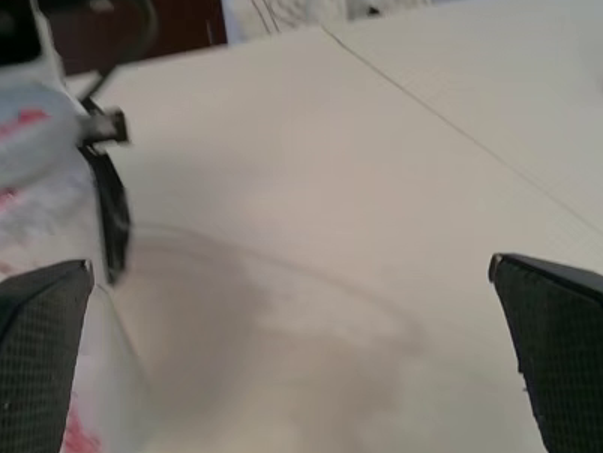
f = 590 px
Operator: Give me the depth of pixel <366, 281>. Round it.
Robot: Around 34 cm.
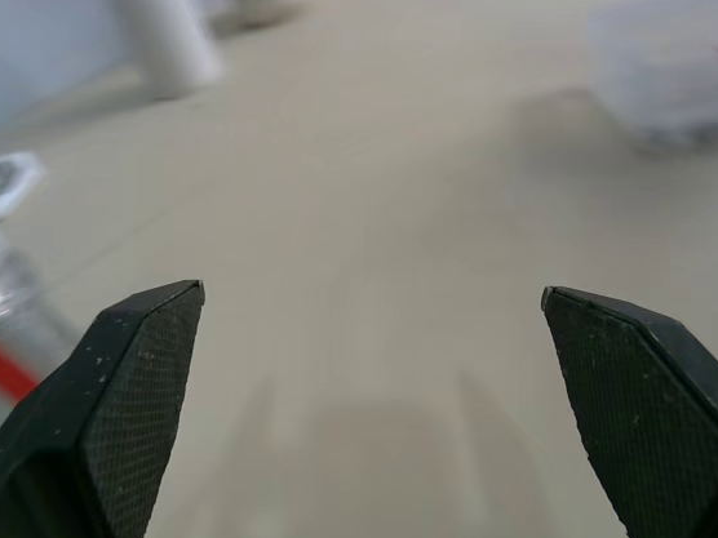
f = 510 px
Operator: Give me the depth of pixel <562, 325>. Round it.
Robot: Around 10 cm.
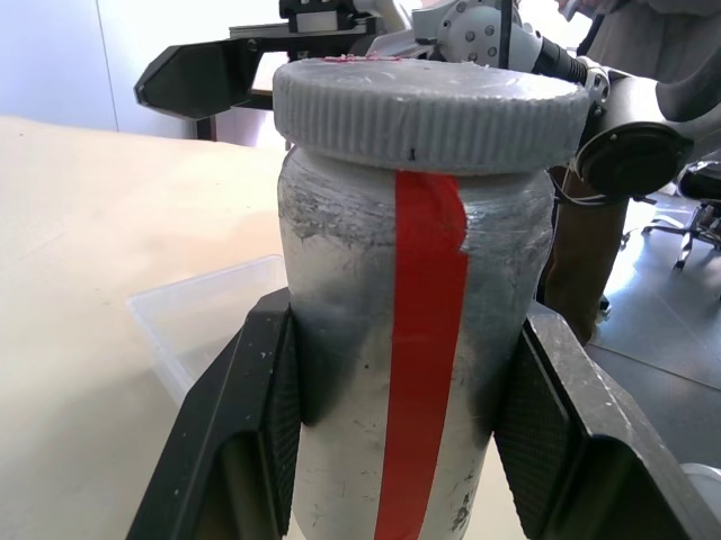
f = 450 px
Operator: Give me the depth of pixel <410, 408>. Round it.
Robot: Around 7 cm.
